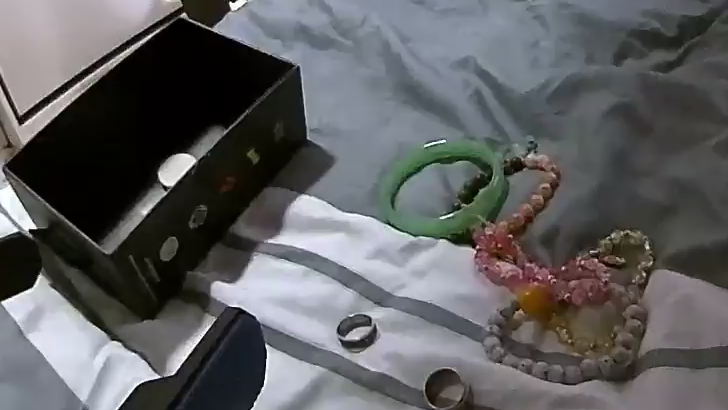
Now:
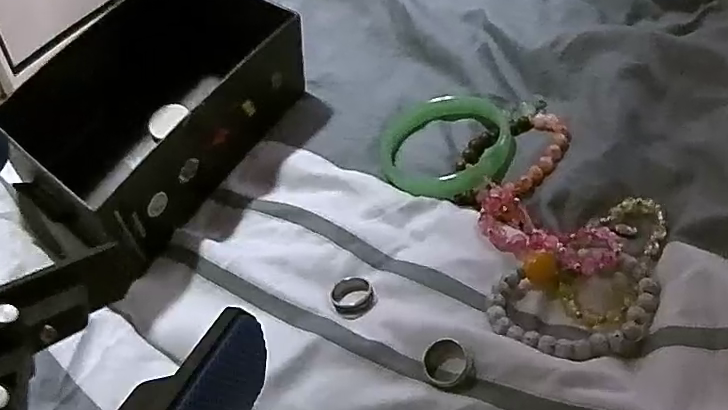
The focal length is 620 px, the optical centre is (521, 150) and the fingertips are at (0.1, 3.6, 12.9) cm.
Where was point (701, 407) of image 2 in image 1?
out of view
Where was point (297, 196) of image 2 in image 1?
[303, 239]
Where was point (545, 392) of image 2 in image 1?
out of view
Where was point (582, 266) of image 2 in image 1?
[572, 297]
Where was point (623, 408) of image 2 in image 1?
out of view
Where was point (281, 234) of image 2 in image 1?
[288, 275]
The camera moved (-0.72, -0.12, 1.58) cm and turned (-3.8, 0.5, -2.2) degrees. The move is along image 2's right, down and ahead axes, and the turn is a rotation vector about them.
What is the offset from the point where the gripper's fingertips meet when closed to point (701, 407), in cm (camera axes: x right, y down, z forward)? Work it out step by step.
Same point in image 1: out of view, so can't triangulate
Depth ≈ 20.1 cm
Right of the camera ≈ 6.4 cm
Down from the camera ≈ 9.2 cm
From the fingertips = (right, down, depth) - fingertips = (6.4, 9.2, 20.1) - (0.1, 3.6, 12.9) = (6.3, 5.6, 7.2) cm
Between the fingers? no
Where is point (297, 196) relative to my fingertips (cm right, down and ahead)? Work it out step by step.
Same point in image 1: (303, 239)
Lens distortion: small
With the camera's turn undone = (303, 239) rotated by (3.8, -0.5, 2.2) degrees = (296, 189)
Parallax in y = 189 - 196 = -7 px, too small to triangulate
Depth ≈ 31.9 cm
Right of the camera ≈ -12.1 cm
Down from the camera ≈ 2.5 cm
From the fingertips = (right, down, depth) - fingertips = (-12.1, 2.5, 31.9) - (0.1, 3.6, 12.9) = (-12.2, -1.1, 19.0) cm
Between the fingers? no
